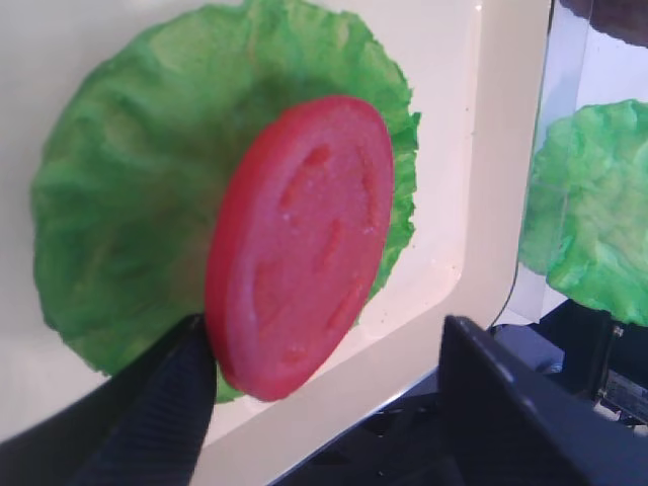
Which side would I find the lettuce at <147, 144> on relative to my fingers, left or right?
left
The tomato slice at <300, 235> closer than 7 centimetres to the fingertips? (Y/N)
Y
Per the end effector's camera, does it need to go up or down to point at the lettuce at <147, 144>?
up
